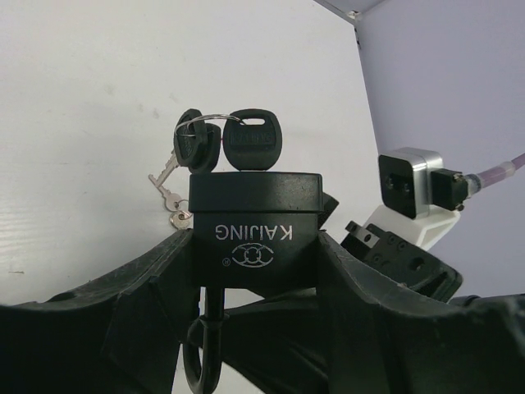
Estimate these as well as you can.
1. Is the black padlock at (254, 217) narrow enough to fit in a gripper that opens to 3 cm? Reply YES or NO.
NO
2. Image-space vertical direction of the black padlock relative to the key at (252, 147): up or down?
Down
